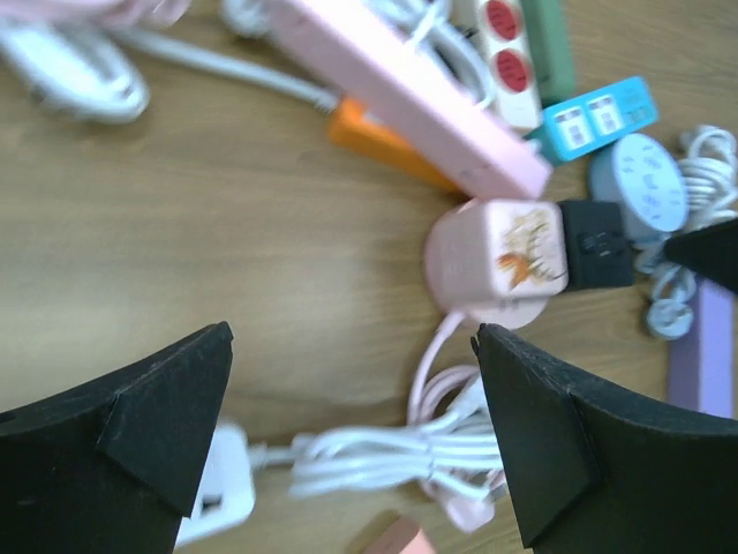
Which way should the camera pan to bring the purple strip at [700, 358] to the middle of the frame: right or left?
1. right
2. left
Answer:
1. right
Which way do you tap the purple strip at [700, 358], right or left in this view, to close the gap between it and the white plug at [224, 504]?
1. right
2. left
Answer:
2. left
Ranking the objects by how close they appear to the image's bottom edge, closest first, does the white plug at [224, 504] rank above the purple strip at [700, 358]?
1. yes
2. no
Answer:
1. yes
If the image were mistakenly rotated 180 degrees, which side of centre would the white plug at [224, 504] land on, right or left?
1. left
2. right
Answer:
2. right
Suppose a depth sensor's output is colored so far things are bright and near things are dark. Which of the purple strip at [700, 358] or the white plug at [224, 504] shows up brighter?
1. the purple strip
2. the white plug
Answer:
1. the purple strip
